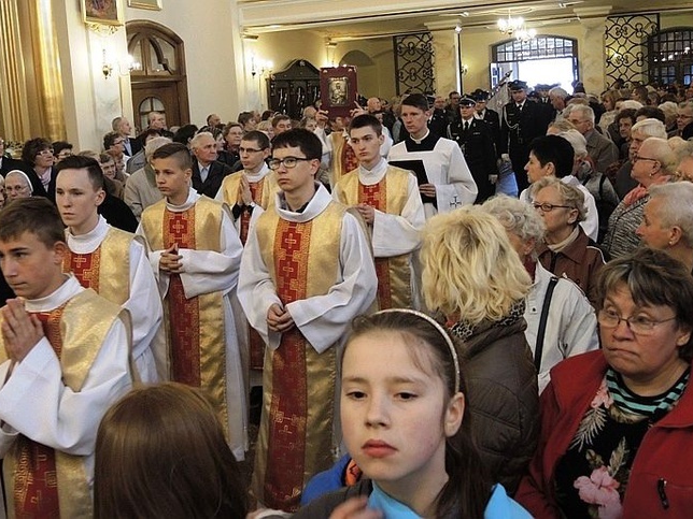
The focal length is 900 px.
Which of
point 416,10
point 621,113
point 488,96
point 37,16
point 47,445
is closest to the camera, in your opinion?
point 47,445

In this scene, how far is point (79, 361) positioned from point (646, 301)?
6.38 ft

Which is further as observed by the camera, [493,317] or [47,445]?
[47,445]

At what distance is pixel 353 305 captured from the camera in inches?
183

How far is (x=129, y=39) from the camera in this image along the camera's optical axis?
16.1 meters

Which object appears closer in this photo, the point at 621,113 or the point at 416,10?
the point at 621,113

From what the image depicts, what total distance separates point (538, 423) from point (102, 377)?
1.54 meters

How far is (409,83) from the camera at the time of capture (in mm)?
27241

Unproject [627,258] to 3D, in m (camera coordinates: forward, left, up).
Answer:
(2.67, -0.84, 0.00)

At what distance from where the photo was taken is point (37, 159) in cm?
920

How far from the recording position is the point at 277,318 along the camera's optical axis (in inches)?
182

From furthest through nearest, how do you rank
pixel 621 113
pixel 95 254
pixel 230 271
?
pixel 621 113 → pixel 230 271 → pixel 95 254

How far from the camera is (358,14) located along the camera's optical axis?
698 inches

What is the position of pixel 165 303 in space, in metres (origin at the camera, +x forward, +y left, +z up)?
(5.59, 1.13, -0.27)

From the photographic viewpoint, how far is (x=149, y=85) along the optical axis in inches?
667

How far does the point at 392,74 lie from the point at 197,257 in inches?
919

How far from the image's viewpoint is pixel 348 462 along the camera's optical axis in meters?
2.31

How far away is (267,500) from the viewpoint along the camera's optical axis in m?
4.76

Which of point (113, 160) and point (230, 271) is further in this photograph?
point (113, 160)

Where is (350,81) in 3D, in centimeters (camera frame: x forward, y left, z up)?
(959, -4, 191)

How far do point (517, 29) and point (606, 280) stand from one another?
81.3 feet

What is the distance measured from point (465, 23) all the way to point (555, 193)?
2209 centimetres

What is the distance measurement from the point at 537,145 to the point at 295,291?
1944 millimetres
